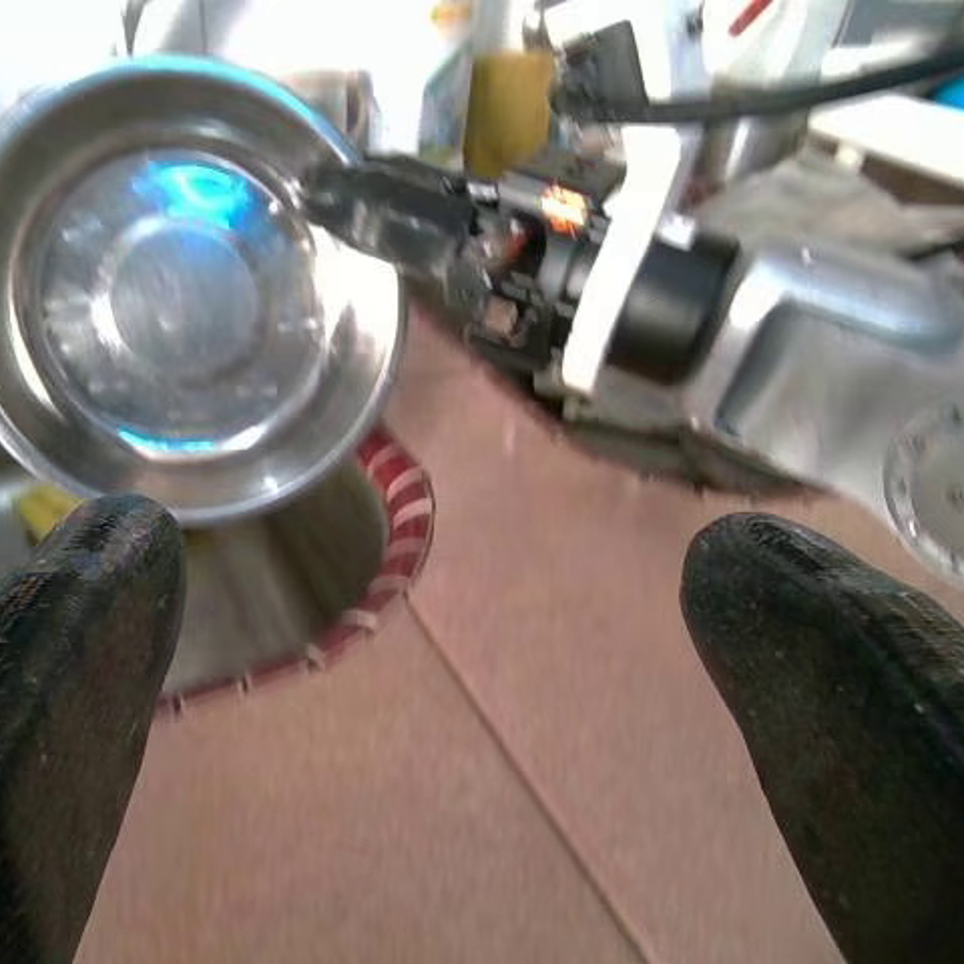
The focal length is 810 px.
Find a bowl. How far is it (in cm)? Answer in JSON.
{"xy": [165, 340], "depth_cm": 28.8}
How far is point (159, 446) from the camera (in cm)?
29.3
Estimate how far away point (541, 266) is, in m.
0.233
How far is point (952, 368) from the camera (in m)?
0.194
